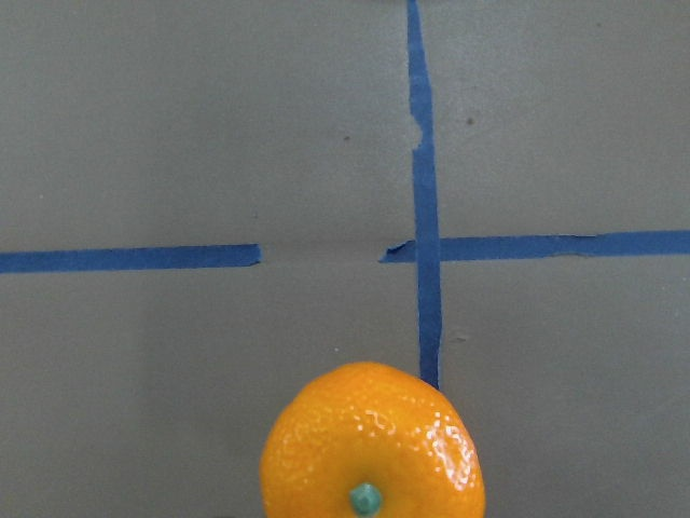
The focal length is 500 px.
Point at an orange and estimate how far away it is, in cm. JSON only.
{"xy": [370, 441], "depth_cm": 14.9}
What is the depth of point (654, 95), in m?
0.22
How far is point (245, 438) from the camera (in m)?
0.21
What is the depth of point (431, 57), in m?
0.23
